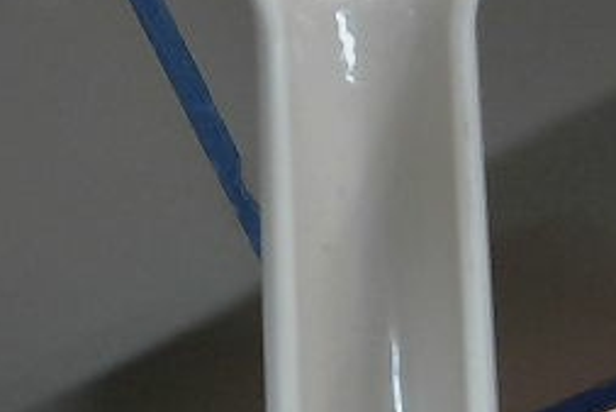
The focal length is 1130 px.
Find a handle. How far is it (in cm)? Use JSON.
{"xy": [381, 393], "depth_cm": 15.8}
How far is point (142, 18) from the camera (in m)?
0.35
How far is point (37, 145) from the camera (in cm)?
36.5
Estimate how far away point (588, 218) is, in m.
0.38
